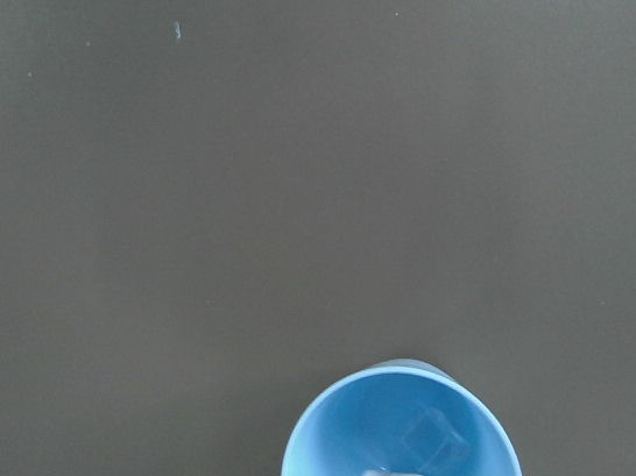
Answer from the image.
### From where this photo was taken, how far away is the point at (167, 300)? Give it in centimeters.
Close to 27.7 cm.

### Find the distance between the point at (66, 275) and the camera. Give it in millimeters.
Roughly 288 mm.

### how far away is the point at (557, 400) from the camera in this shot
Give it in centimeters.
About 23.8 cm from the camera.

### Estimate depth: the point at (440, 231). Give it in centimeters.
It's about 25.2 cm away.

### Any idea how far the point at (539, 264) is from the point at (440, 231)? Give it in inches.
Approximately 1.9 in.

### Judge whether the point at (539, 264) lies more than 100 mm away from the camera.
Yes.

